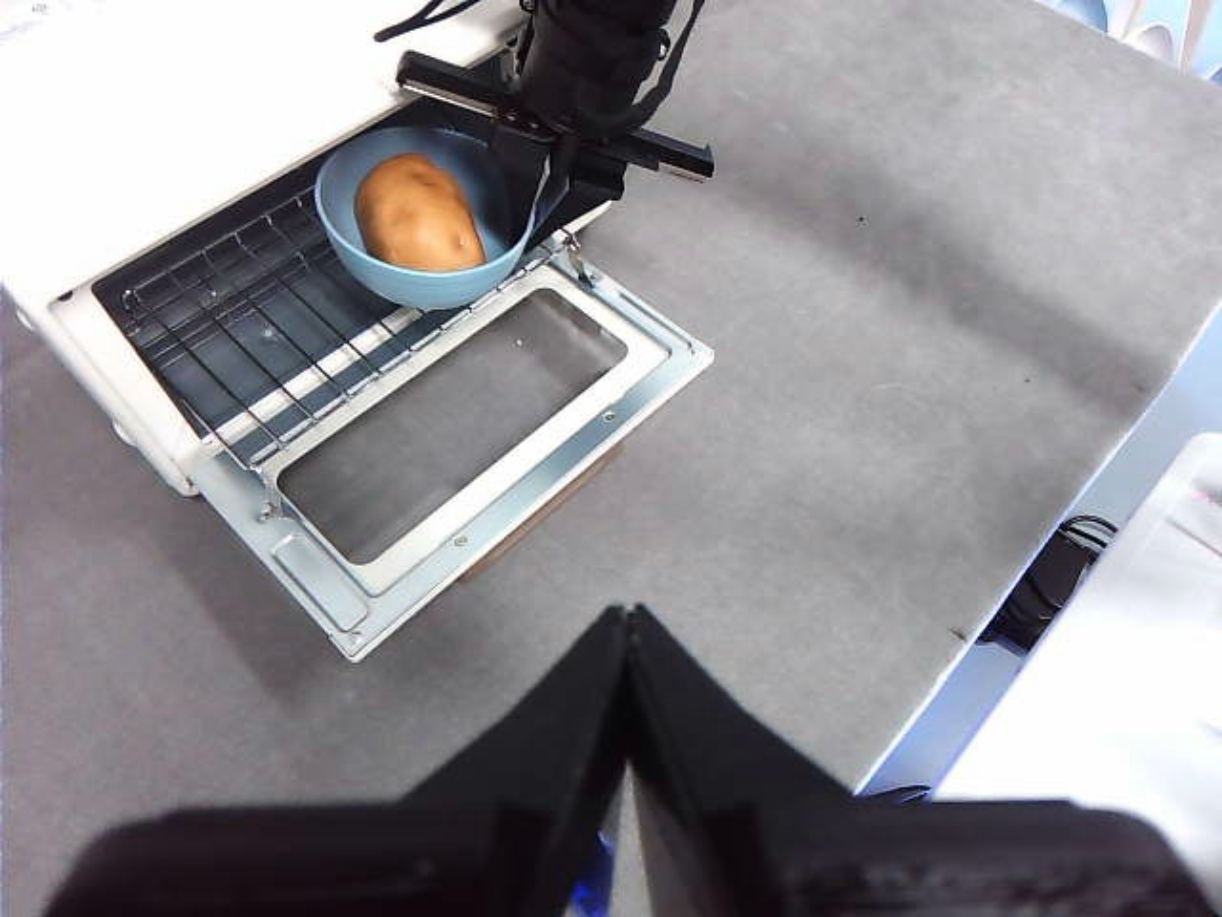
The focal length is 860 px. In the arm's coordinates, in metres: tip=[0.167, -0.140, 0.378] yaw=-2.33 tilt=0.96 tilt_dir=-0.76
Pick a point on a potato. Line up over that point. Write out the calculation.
Potato: at (422, 213)
Spot straight below the gripper: below the image
Offset right in the image ~ -0.117 m
Offset up in the image ~ 0.357 m
Image right, in the arm's axes = (cos(yaw), sin(yaw)) = (cos(-2.33), sin(-2.33)) = (-0.688, -0.725)
Image up, in the arm's axes = (-sin(yaw), cos(yaw)) = (0.725, -0.688)
Move = offset right * image right + offset up * image up = -0.117 * (-0.688, -0.725) + 0.357 * (0.725, -0.688) = (0.339, -0.161) m
Target = tip + move = (0.167, -0.140) + (0.339, -0.161) = (0.506, -0.301) m
Distance to move = sqrt(0.339**2 + (-0.161)**2) = 0.375 m
Lined up before the move (within 0.02 m)? 0.375 >= 0.02, so no
